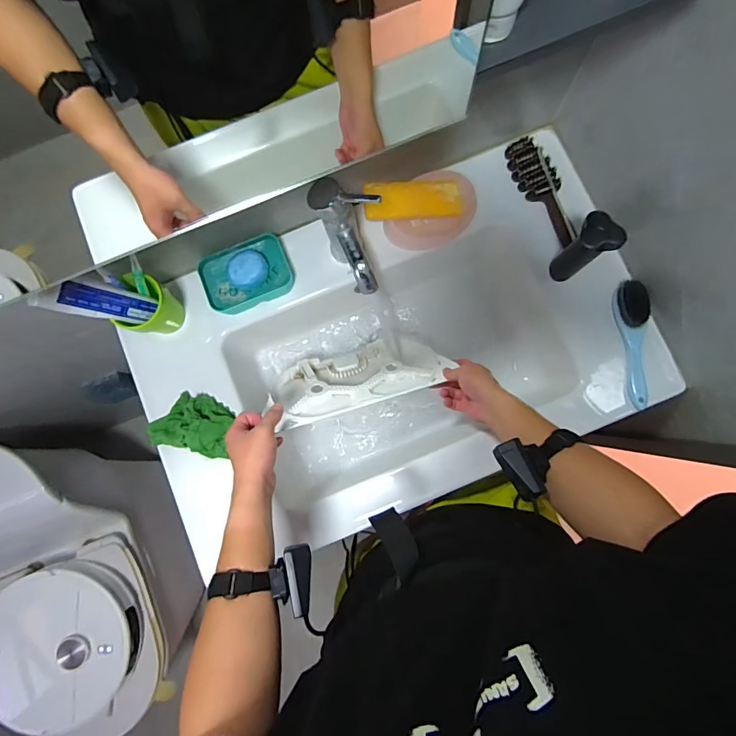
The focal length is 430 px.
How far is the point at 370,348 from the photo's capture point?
75.1cm

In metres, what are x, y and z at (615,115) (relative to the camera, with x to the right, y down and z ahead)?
(0.325, -0.331, 0.551)

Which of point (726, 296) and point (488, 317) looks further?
point (488, 317)

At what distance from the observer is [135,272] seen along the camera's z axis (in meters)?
0.608

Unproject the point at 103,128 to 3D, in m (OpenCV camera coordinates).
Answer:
(-0.336, -0.306, 0.558)

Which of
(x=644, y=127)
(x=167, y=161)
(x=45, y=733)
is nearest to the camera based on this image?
(x=644, y=127)

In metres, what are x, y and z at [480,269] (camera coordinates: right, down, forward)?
(0.203, -0.178, 0.771)

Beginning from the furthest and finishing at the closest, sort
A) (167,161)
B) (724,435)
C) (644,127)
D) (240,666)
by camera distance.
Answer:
1. (167,161)
2. (724,435)
3. (644,127)
4. (240,666)

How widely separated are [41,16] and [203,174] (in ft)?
0.797

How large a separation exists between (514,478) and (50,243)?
5.953ft

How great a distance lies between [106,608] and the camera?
0.961 m

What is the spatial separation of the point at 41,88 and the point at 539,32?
22.51 inches

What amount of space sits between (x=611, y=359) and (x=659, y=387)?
0.252 ft

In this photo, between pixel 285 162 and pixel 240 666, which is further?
pixel 285 162

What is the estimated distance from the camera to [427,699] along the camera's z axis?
0.278m

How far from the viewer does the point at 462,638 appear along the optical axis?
12.51 inches

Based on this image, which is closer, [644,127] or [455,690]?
[455,690]

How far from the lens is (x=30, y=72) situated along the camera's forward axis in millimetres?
525

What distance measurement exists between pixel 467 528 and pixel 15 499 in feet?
3.230

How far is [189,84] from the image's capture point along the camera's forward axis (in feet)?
2.103

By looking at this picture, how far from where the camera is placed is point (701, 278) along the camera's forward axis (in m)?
0.545

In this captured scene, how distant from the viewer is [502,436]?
23.13 inches

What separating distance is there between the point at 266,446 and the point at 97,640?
783 millimetres
